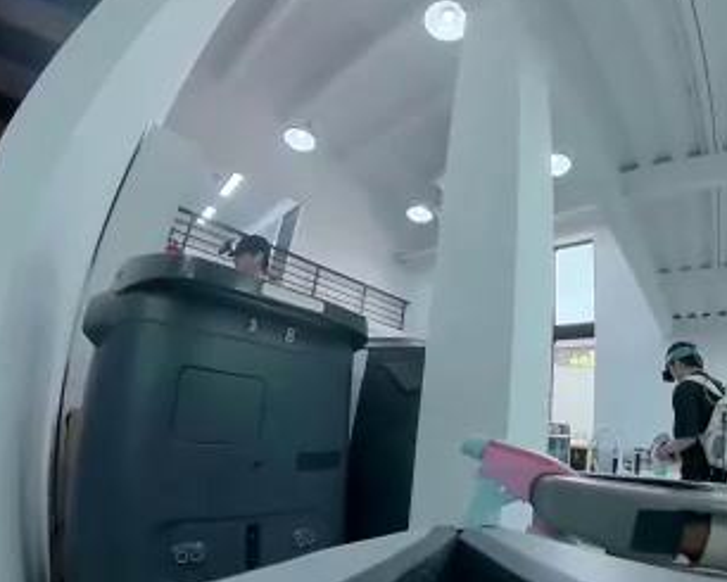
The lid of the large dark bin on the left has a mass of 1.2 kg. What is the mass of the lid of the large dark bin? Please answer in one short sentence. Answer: The lid of the large dark bin has a mass of 1.2 kg.
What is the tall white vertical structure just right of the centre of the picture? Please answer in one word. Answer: Pillar
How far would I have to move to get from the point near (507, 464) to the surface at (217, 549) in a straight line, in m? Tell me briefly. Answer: My estimate is 0.592 meters.
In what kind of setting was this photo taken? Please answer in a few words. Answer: Indoors, in a high-ceilinged room
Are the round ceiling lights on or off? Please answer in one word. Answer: On
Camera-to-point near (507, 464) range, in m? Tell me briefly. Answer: Around 0.175 meters.
